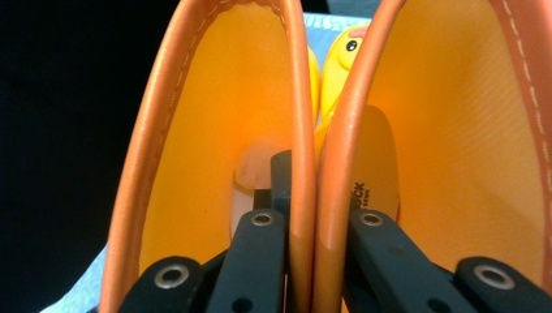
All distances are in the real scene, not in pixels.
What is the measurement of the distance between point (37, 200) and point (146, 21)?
81.4 centimetres

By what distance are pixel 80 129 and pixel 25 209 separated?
0.35 meters

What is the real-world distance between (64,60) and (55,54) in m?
0.03

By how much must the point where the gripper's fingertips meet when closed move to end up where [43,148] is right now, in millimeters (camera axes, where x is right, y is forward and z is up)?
(-872, 933, 43)

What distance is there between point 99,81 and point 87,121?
17.0 cm

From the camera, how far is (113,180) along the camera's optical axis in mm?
1265

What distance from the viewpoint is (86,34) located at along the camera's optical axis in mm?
1010

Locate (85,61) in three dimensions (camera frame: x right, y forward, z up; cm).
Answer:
(-70.5, 104.3, 35.4)

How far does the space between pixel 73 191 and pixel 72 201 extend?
46 mm

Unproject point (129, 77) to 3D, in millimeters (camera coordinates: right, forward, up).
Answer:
(-603, 1166, 330)

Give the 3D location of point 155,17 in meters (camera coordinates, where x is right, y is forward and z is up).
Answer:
(-0.489, 1.151, 0.572)

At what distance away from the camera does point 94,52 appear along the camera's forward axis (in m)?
1.05

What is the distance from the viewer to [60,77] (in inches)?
39.80

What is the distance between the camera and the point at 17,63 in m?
0.91

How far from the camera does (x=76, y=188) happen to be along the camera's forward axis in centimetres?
116.3

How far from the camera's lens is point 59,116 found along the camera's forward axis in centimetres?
105.3

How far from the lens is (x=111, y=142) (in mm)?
1213

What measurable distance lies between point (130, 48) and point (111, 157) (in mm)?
466

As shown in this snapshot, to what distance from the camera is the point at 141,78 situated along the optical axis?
47.22 inches
